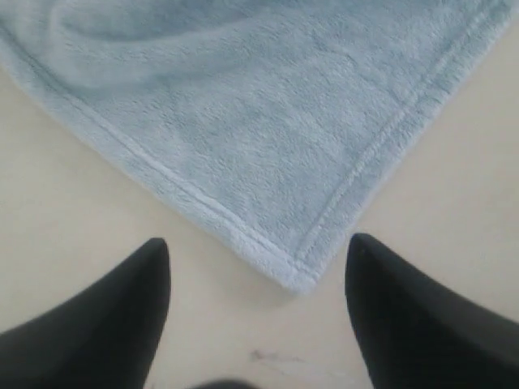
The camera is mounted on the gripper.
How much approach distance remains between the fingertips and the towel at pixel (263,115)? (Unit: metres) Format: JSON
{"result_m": 0.173}
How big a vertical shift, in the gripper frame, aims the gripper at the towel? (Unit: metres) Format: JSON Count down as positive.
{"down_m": -0.014}
